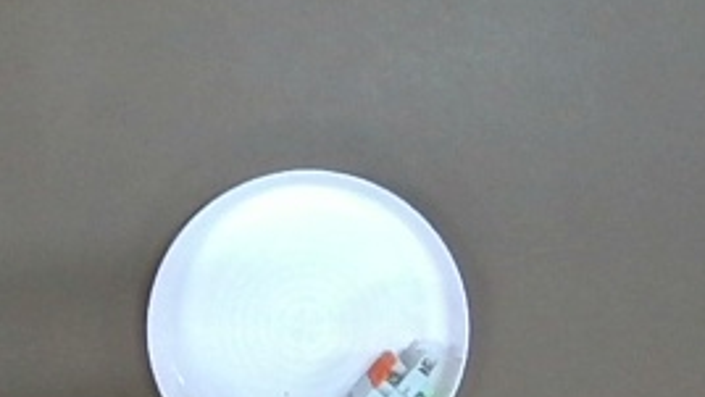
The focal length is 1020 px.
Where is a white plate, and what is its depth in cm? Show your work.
Position in the image: (303, 274)
Endpoints: (148, 329), (466, 329)
Size in the image = 466 − 148 = 318 px
Real size ≈ 18.4 cm
Depth = focal length × real size ÷ size in the image = 1020 × 18.4 ÷ 318 = 59.0 cm
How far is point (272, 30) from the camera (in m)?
0.59
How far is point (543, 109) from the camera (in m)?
0.59
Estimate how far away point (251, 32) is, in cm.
58.9
